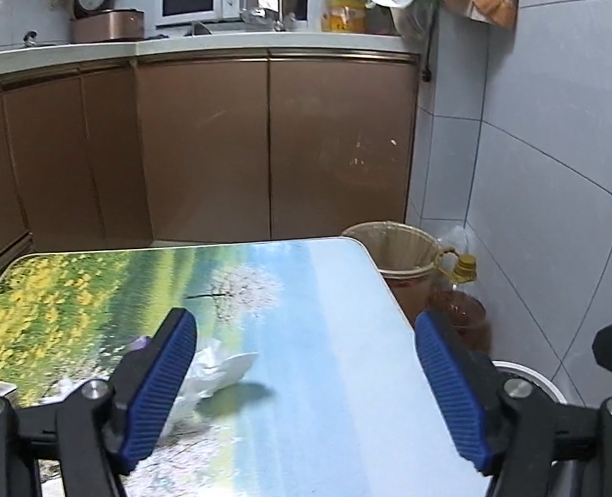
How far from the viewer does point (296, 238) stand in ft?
4.299

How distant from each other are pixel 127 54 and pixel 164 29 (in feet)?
2.064

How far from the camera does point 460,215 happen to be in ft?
3.451

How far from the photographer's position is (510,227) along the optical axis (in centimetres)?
77.0

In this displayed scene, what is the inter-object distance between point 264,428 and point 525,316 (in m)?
0.621

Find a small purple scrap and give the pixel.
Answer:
(139, 343)

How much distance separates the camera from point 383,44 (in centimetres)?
97.5

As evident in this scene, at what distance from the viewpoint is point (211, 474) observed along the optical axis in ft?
0.844

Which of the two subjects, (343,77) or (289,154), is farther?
(289,154)

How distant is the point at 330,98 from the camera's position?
1075 millimetres

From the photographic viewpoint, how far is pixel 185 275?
0.504m

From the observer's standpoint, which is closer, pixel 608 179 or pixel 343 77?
pixel 608 179

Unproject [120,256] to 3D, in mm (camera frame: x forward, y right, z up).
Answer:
(539, -286, -17)

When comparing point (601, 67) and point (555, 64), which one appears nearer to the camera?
point (601, 67)

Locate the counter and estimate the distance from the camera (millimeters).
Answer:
[312, 413], 318 millimeters

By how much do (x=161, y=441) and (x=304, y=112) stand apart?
3.318 ft

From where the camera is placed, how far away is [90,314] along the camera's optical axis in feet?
1.366

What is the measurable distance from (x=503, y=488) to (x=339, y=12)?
1637 millimetres

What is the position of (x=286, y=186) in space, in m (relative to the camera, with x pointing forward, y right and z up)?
(1.220, -0.062, 0.201)
